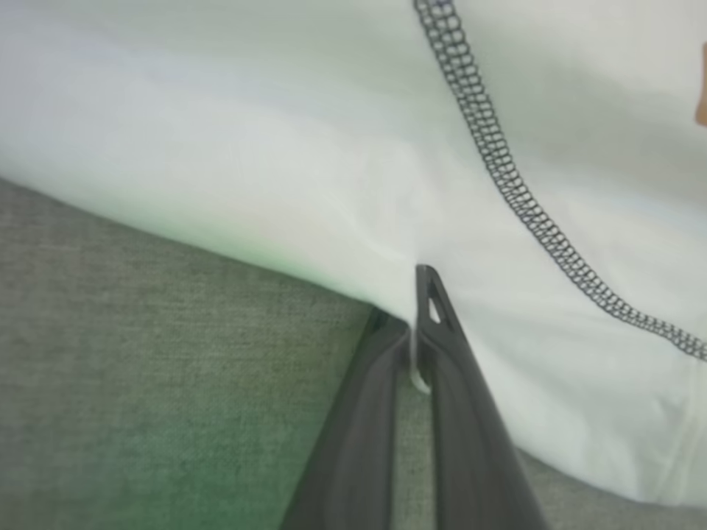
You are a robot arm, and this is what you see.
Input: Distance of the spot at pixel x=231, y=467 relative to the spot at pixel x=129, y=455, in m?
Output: 0.023
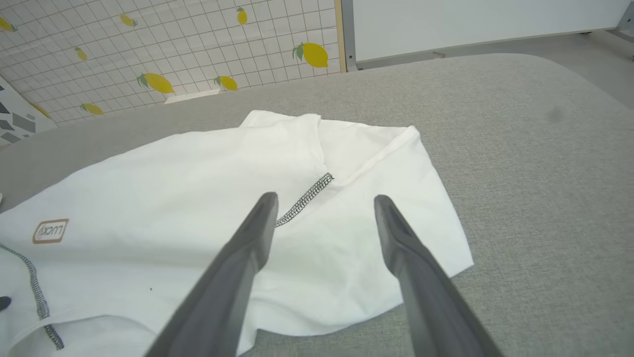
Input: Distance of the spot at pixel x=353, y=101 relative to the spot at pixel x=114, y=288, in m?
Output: 0.324
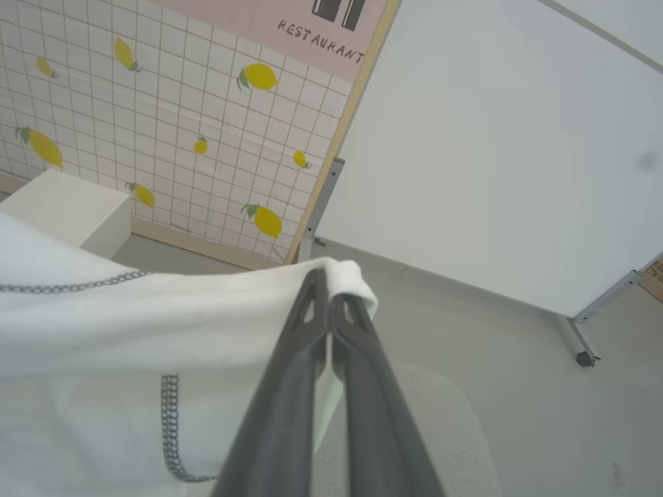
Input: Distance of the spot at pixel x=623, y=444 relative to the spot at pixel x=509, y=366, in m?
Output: 0.447
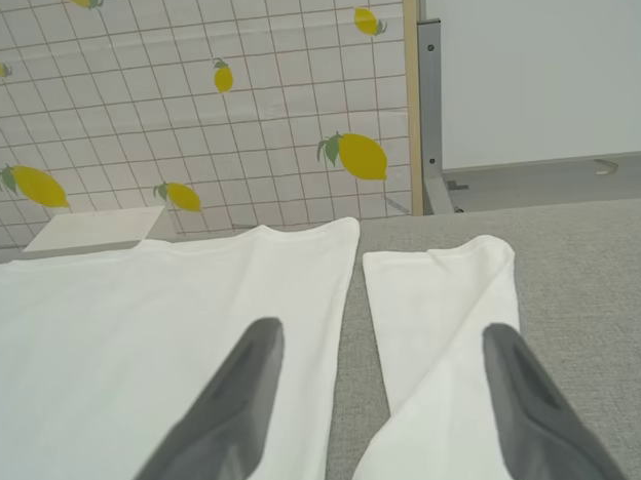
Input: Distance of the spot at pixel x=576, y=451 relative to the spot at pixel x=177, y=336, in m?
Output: 0.272
